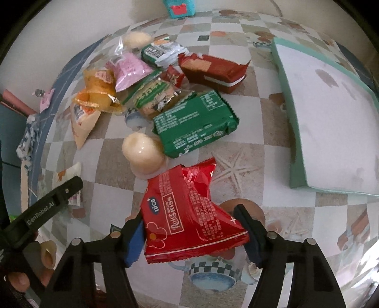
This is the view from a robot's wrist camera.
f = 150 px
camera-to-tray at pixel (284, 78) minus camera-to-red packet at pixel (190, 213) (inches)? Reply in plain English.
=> Around 1.8 in deeper.
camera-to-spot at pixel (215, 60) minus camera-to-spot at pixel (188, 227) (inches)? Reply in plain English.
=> Around 1.5 in deeper.
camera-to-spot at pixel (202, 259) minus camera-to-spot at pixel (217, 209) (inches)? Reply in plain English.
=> Around 1.2 in deeper.
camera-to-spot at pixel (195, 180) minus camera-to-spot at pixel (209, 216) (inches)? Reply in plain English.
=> Around 0.9 in deeper.
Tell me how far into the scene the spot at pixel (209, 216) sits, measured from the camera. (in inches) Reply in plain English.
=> Its depth is about 3.2 in.
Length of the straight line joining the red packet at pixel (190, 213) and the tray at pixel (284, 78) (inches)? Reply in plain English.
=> That's roughly 7.3 in.
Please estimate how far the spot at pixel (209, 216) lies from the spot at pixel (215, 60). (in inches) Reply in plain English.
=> Approximately 5.5 in.
